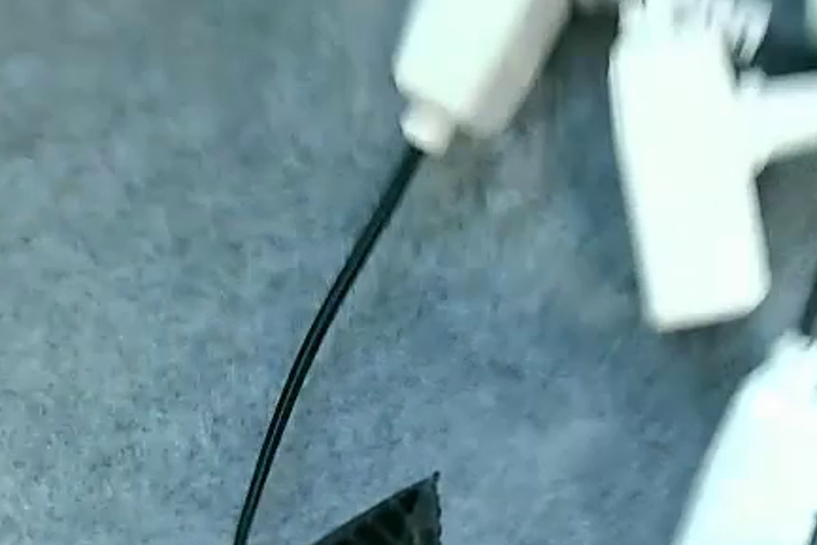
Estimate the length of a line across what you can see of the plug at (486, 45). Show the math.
Physical span: about 3.2 cm
Opposite edges: (400, 45), (551, 45)
Span in pixels = 551 - 400 = 151 px
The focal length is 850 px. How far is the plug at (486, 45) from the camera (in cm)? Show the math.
Distance = focal length * physical span / span in pixels = 850 * 3.2 / 151 = 18.0 cm
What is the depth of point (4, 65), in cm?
28.7
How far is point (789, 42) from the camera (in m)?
0.183
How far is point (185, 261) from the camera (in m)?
0.255
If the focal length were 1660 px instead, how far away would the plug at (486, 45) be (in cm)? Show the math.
Distance = focal length * physical span / span in pixels = 1660 * 3.2 / 151 = 35.2 cm
